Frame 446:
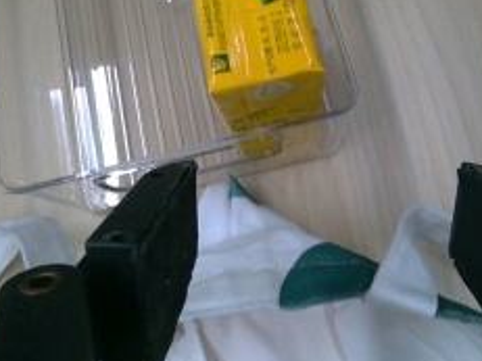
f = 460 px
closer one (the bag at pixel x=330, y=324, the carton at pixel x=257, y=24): The carton.
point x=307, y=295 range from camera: 17.3 cm.
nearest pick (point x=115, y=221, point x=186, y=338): Point x=115, y=221.
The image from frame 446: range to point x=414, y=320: 18.7 cm.
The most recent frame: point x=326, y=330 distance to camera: 22.5 cm.
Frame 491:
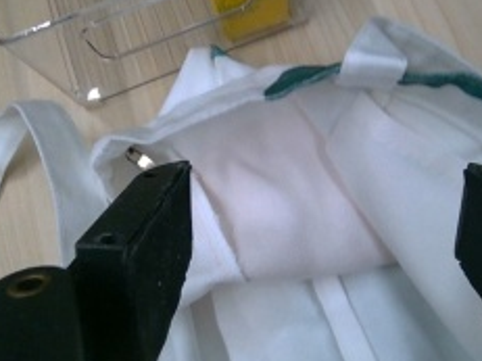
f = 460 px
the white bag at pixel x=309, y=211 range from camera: 21.6 cm.
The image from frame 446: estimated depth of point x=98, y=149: 27.7 cm.
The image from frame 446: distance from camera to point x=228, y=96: 15.8 cm.
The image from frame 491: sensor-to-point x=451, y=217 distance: 19.1 cm.
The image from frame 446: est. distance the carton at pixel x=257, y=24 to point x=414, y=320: 13.5 cm.
